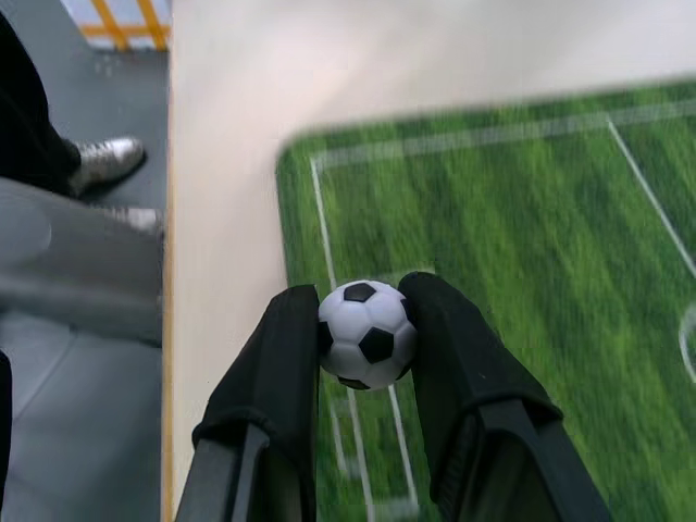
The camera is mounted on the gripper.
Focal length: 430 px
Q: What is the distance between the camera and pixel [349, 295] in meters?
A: Pixel [349, 295] appears at a camera distance of 0.087 m.
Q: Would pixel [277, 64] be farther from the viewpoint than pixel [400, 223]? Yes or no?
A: yes
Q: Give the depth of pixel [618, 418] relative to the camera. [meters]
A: The range from the camera to pixel [618, 418] is 0.116 m.
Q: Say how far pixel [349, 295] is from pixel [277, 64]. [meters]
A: Pixel [349, 295] and pixel [277, 64] sit about 0.139 m from each other.
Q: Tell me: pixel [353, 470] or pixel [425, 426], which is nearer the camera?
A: Between pixel [353, 470] and pixel [425, 426], the one more in the foreground is pixel [425, 426].
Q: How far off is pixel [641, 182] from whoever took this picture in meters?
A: The distance from the camera to pixel [641, 182] comes out to 0.146 m.
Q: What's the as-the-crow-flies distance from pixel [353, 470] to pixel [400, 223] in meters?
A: As the crow flies, pixel [353, 470] to pixel [400, 223] is 0.078 m.
